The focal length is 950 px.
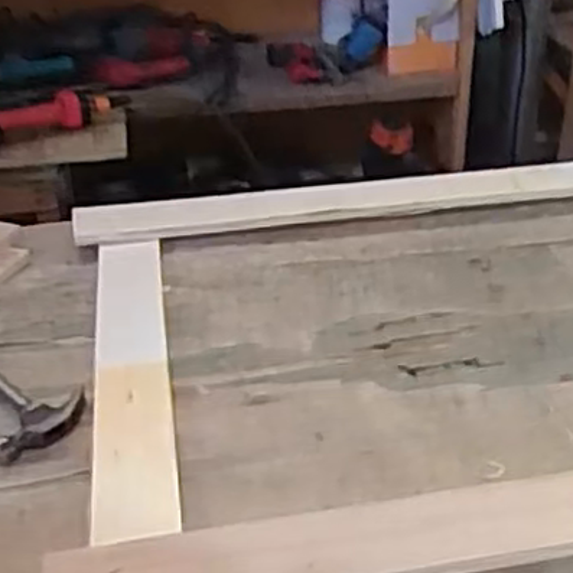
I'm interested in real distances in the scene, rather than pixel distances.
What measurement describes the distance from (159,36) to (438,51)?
590 mm

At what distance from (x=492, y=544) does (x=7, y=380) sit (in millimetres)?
479

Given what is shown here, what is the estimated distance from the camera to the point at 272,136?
6.639 feet

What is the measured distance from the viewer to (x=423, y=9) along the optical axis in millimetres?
1954

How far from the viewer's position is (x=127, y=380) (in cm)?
90.1

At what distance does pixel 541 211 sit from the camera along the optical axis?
121.7 cm

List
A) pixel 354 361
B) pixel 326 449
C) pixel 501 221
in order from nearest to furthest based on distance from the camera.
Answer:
pixel 326 449
pixel 354 361
pixel 501 221

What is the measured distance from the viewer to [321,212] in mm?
1157

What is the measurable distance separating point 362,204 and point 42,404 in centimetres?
48.6

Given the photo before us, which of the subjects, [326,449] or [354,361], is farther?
[354,361]

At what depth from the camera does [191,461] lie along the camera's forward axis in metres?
0.826

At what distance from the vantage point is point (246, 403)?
899 millimetres

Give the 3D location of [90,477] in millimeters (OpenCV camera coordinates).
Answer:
(-167, 161, 812)

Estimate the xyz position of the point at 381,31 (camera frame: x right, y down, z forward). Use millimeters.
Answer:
(200, -537, 1989)

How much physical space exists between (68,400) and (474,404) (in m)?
0.375

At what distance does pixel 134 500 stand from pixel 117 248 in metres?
0.419

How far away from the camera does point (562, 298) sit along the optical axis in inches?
40.69

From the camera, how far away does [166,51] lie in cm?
199.2

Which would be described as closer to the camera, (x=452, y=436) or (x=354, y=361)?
(x=452, y=436)

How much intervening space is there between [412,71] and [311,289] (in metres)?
1.084

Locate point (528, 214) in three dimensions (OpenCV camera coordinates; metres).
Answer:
(0.309, -0.092, 1.209)

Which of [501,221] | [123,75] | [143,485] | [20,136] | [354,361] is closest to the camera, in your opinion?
[143,485]

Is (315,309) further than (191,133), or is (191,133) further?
(191,133)
